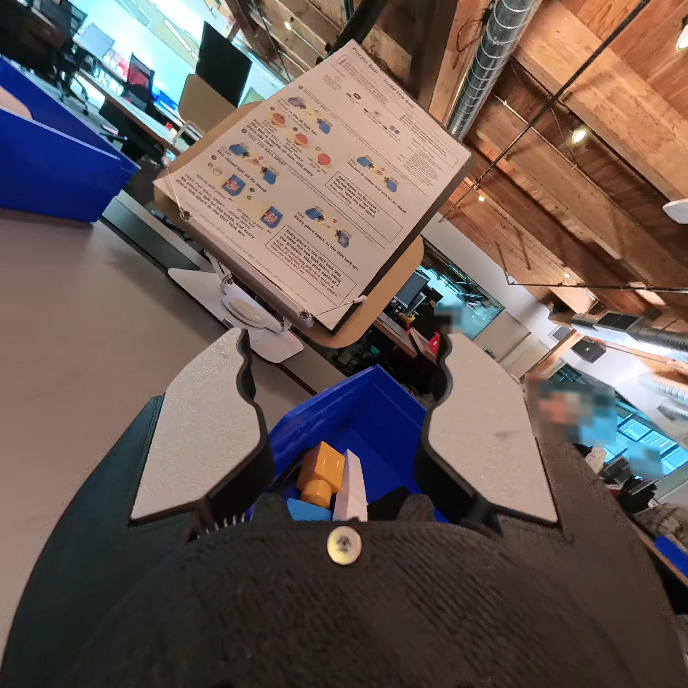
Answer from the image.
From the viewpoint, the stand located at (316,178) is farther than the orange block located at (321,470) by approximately 0.151m.
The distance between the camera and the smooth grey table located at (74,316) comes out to 0.260m.
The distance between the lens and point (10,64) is 0.374m.
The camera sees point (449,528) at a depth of 0.052m.
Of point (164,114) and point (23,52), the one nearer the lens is point (23,52).
